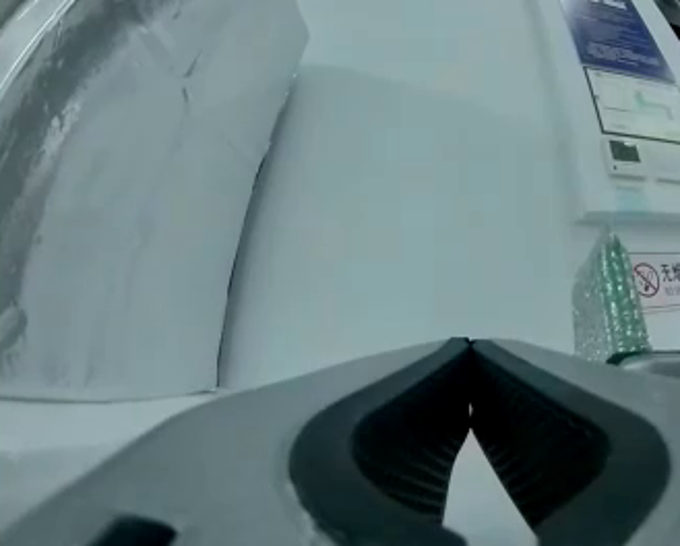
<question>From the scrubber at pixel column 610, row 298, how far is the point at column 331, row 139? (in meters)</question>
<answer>0.56 m.</answer>
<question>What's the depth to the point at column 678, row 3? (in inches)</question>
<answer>27 in.</answer>
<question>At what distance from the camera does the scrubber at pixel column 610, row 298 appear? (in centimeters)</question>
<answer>11 cm.</answer>
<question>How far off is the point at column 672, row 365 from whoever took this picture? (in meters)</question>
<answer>0.08 m.</answer>
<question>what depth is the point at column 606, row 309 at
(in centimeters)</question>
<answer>11 cm.</answer>
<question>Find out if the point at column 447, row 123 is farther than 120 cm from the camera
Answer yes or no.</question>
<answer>No.</answer>
